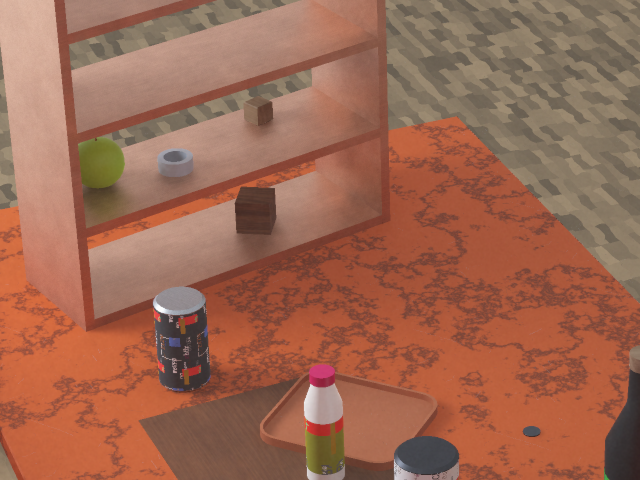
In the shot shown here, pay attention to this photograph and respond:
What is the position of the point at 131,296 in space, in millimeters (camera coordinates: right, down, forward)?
(-254, 76, 3213)

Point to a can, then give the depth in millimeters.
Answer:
[182, 339], 2986 millimeters

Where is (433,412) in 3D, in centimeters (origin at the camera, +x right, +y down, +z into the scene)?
(14.0, 21.3, 295.0)

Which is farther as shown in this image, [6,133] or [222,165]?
[6,133]

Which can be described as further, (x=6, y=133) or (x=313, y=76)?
(x=6, y=133)

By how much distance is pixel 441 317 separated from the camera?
3.166 metres

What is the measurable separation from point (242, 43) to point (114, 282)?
0.369 m

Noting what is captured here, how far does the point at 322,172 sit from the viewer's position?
349.2cm

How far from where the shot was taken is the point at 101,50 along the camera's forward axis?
5.697 metres

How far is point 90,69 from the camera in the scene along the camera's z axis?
3191mm

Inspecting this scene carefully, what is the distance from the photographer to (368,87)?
3.309 metres

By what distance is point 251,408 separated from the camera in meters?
2.992

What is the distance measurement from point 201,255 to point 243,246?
6.2cm

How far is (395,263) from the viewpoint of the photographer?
10.805ft

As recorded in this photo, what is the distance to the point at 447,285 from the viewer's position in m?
3.237

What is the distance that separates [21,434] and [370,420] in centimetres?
43.3

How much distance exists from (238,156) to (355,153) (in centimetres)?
21.3

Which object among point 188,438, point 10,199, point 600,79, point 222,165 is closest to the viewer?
point 188,438
